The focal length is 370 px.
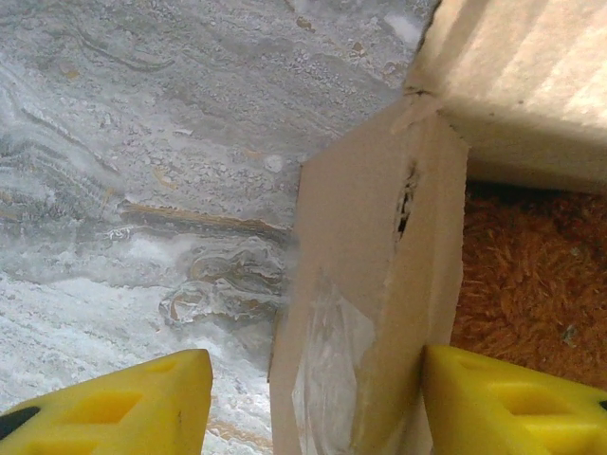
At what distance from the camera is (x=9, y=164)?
0.20 m

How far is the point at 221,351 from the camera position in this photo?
22.3cm

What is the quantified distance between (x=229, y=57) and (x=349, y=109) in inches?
2.97

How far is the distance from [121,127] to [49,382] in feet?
0.50

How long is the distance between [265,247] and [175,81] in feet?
0.35

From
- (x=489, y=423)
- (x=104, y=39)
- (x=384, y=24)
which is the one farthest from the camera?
(x=384, y=24)

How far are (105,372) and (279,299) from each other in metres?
0.11

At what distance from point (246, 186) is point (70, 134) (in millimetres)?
99

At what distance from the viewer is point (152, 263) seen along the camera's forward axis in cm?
21.4

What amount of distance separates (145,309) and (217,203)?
7.5 centimetres

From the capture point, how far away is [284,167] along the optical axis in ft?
0.72

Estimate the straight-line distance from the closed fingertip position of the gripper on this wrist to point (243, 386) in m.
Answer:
0.15

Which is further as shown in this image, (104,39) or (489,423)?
(104,39)

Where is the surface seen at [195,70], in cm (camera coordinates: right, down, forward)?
(-6.3, -8.9, 20.9)

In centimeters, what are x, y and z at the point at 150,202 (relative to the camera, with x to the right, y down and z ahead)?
(-9.0, -1.5, 21.1)

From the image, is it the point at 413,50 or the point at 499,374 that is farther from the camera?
the point at 413,50

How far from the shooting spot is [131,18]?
7.97 inches

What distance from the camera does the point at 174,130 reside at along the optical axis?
0.688ft

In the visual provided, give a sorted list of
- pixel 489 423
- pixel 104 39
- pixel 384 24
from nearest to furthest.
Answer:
1. pixel 489 423
2. pixel 104 39
3. pixel 384 24

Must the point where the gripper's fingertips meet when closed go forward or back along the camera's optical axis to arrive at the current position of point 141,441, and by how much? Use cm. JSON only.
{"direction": "back", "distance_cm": 3.5}

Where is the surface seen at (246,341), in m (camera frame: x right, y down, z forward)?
(-0.037, 0.069, 0.224)

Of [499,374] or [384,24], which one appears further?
[384,24]

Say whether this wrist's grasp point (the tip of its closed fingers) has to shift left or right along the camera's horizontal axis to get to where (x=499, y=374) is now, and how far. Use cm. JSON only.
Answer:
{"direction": "right", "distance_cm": 3.6}

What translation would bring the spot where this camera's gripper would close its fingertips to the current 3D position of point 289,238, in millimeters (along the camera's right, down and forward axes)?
(-12, -29, 130)

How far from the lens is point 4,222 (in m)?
0.20

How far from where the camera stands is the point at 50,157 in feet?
0.66

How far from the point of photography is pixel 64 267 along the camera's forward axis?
207mm
